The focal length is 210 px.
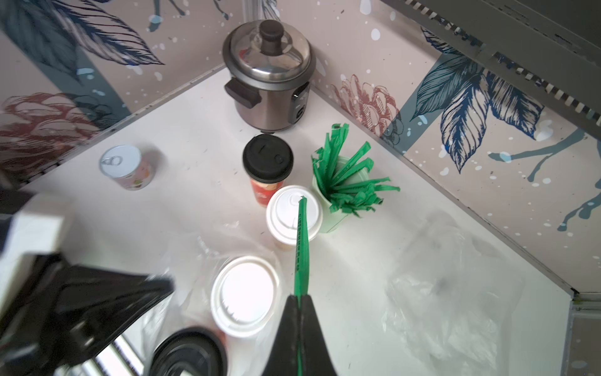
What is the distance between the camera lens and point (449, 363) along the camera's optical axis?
423 mm

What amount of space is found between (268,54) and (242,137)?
0.692ft

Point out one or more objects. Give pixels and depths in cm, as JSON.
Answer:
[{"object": "green straw", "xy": [301, 248], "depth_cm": 13.7}]

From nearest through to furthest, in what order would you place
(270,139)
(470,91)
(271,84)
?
(270,139), (271,84), (470,91)

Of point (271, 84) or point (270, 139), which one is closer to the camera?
point (270, 139)

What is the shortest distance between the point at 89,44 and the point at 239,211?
45.8 centimetres

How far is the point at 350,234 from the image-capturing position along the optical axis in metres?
0.512

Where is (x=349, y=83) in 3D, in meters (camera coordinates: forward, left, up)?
(0.635, -0.153, 0.287)

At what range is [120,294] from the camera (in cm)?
18.3

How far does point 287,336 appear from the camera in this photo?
70 millimetres

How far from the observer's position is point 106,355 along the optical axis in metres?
0.360

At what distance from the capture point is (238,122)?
1.941ft

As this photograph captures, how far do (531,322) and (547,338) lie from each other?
0.041 m

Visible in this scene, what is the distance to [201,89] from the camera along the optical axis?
24.39 inches

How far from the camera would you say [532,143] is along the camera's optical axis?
0.442 meters

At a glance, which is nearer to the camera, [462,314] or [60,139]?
[462,314]

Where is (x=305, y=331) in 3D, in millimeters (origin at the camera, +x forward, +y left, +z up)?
(72, -2, -46)

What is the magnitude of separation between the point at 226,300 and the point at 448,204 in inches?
23.96
